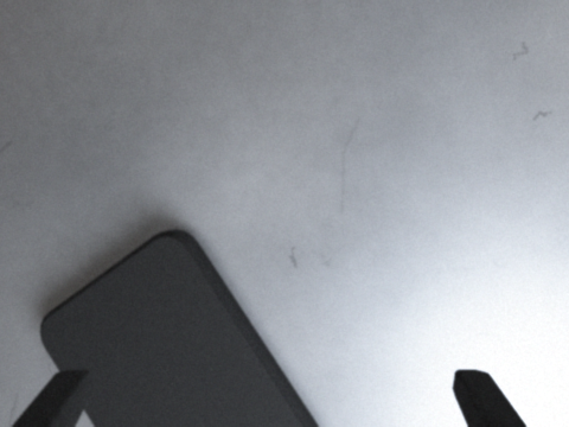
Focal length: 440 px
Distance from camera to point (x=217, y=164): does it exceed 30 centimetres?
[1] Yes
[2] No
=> 2
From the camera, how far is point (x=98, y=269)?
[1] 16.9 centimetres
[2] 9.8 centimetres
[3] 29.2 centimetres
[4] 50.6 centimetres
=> 1
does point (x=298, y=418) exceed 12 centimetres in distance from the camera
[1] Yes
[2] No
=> 1
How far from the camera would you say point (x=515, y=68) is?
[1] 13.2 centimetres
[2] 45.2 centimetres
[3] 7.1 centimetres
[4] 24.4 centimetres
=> 1
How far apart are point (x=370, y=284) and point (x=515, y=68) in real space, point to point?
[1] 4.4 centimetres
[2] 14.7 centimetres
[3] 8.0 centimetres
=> 3
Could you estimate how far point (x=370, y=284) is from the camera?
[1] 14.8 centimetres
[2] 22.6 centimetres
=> 1
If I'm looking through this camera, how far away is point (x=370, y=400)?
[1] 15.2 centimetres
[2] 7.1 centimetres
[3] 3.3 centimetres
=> 1
